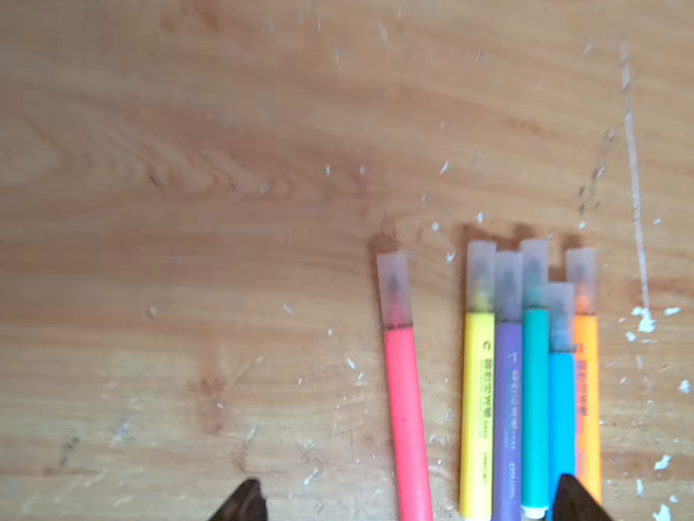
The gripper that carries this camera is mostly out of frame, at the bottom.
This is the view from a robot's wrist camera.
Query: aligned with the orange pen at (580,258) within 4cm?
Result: No
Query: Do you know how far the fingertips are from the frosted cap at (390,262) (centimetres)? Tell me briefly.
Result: Roughly 13.3cm.
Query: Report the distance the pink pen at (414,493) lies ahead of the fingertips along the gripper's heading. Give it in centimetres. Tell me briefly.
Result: Approximately 7.1cm.
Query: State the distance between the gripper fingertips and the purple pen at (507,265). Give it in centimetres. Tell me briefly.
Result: Approximately 15.1cm.
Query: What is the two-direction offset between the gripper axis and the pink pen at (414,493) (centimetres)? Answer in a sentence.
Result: Move the gripper 0.8cm right and 9.5cm down.
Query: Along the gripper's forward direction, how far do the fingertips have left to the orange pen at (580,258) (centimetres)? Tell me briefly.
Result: 15.0cm or so.
